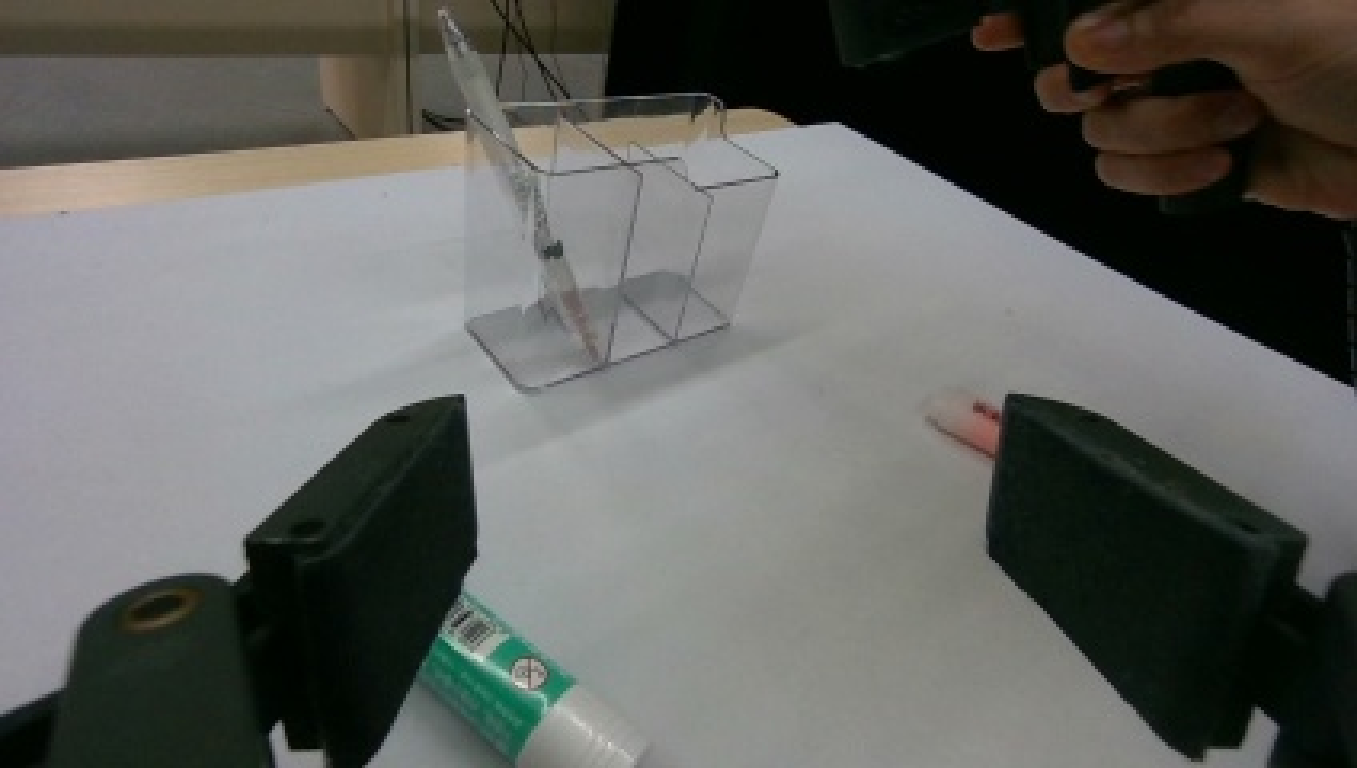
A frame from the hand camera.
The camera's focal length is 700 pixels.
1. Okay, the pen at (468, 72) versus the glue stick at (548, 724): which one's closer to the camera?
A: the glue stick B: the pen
A
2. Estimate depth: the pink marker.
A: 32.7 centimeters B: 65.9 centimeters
A
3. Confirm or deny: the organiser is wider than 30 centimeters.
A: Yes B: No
B
